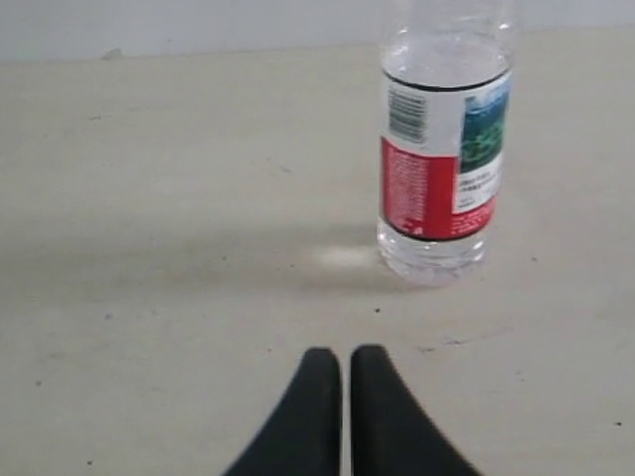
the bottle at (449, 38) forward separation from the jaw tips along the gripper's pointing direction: 8.5 in
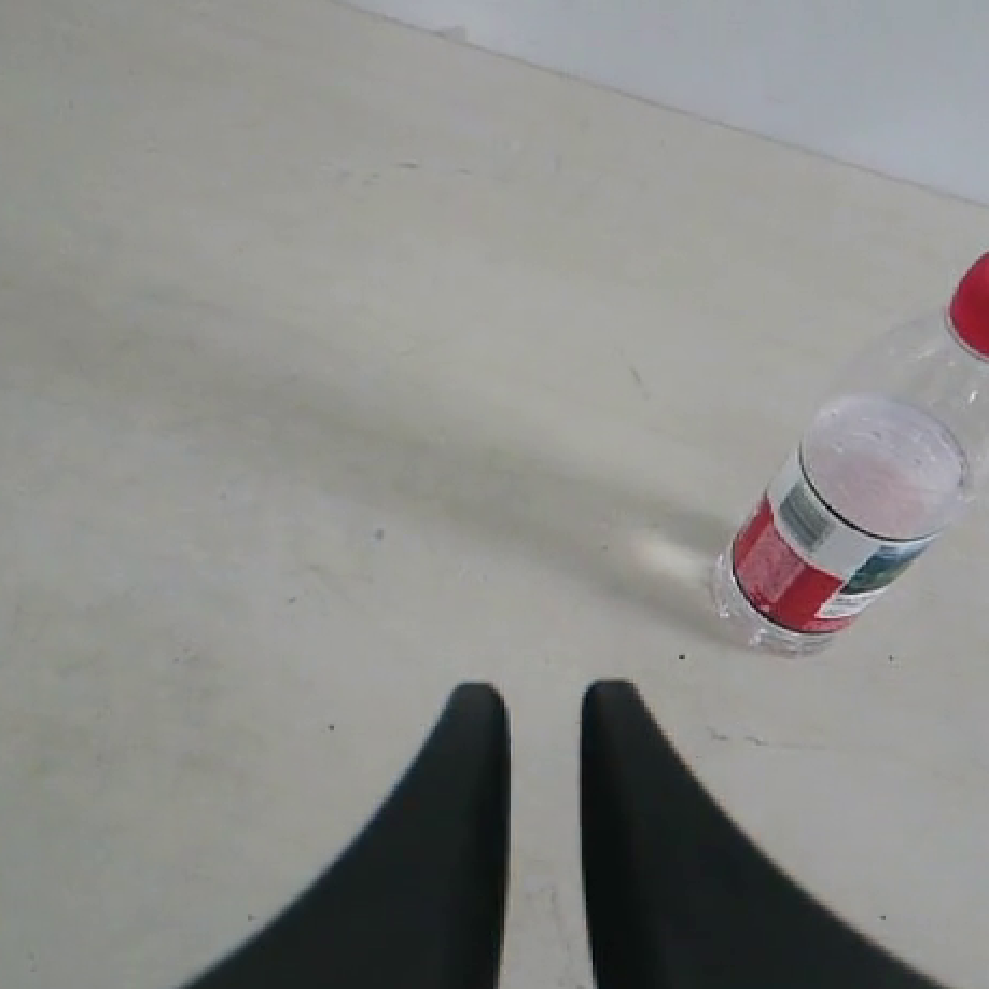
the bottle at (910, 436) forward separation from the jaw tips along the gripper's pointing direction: 9.5 in
